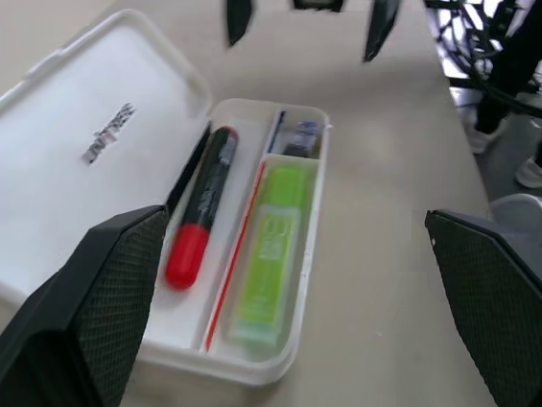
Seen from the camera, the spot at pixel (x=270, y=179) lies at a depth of 9.3in.
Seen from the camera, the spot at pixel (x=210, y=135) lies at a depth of 10.5in.
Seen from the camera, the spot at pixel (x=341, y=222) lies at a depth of 9.1in.
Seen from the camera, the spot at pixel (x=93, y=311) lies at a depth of 2.4in.
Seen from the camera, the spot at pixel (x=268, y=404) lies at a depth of 6.3in.
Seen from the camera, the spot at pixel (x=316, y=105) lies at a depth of 12.3in.
